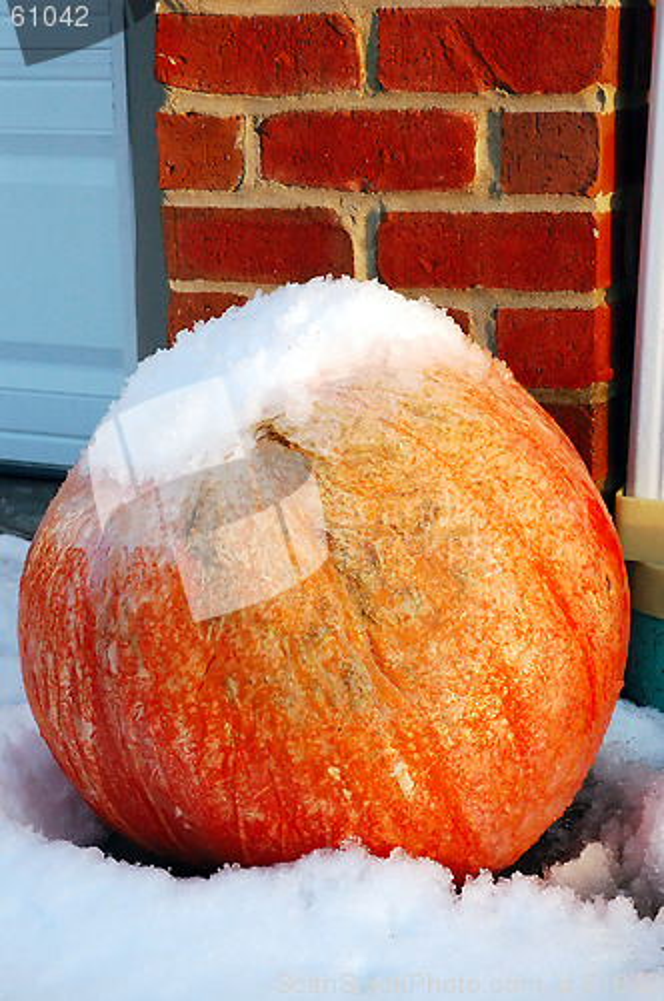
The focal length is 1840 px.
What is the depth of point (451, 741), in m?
1.26
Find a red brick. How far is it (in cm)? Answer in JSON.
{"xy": [499, 49], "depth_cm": 153.0}
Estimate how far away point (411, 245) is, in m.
1.59
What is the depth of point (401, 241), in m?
1.59
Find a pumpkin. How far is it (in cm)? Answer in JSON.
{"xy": [325, 597], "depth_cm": 125.8}
